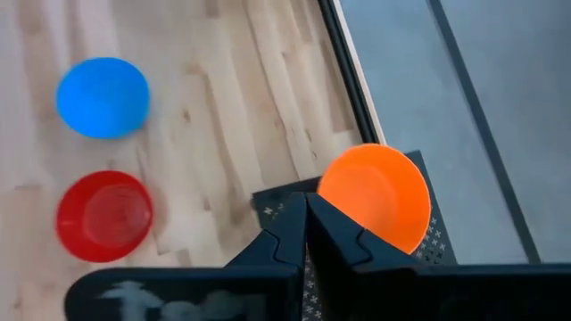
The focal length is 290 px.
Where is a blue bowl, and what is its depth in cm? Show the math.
Pixel: (102, 96)
Endpoints: (103, 58), (103, 138)
Apparent span = 138 - 58 = 80 px
Physical span: about 11.5 cm
Distance from the camera = focal length * physical span / apparent span = 290 * 11.5 / 80 = 41.7 cm
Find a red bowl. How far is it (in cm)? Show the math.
Pixel: (103, 218)
Endpoints: (73, 185), (135, 247)
Apparent span = sqrt((135 - 73)^2 + (247 - 185)^2) = 88 px
Physical span: about 11.5 cm
Distance from the camera = focal length * physical span / apparent span = 290 * 11.5 / 88 = 37.9 cm
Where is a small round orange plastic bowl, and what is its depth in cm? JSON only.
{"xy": [371, 184], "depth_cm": 33.0}
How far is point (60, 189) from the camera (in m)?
0.408
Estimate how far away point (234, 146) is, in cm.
46.2
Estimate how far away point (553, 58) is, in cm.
169.9
